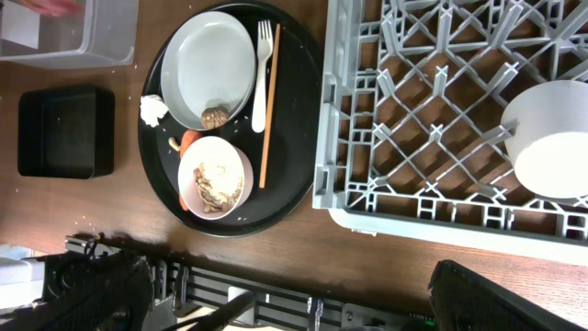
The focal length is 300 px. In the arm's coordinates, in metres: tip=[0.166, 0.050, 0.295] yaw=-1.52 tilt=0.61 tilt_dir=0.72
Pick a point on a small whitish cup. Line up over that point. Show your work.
Small whitish cup: pixel (546, 113)
Spot straight below the gripper: (387, 202)
Error right in the image ≈ 0.129 m
Error up in the image ≈ 0.083 m
Image right, in the arm's axes = (cos(yaw), sin(yaw)) = (cos(-1.52), sin(-1.52)) = (0.051, -0.999)
Image up, in the arm's axes = (-sin(yaw), cos(yaw)) = (0.999, 0.051)
Move = error right × image right + error up × image up = 0.129 × (0.051, -0.999) + 0.083 × (0.999, 0.051) = (0.089, -0.125) m
New position = tip + move = (0.166, 0.050) + (0.089, -0.125) = (0.255, -0.075) m
Length of the move = √(0.089² + (-0.125)²) = 0.153 m
Already lined up (within 0.02 m)? 0.153 ≥ 0.02, so no
